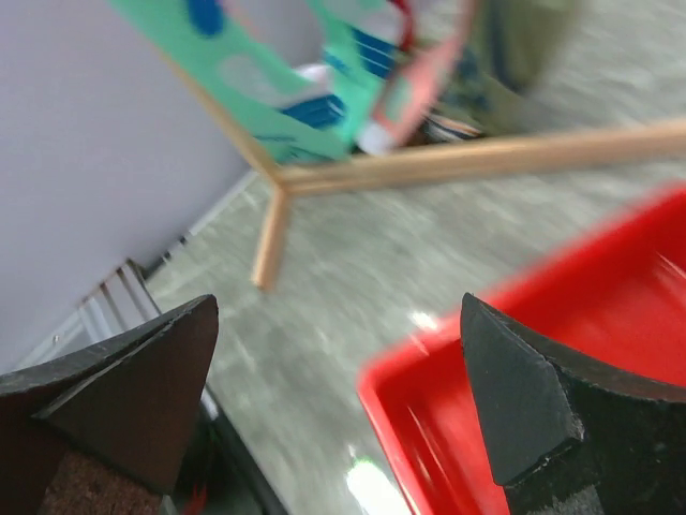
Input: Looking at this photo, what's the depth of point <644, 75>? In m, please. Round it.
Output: Its depth is about 0.45 m.
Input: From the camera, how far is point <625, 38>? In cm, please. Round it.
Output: Roughly 48 cm from the viewpoint.
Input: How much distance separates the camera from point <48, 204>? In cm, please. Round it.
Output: That's 48 cm.
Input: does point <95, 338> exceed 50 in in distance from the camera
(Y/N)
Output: N
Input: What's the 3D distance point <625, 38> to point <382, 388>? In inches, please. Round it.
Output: I get 19 in.
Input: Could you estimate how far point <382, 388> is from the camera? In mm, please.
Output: Looks like 324 mm.
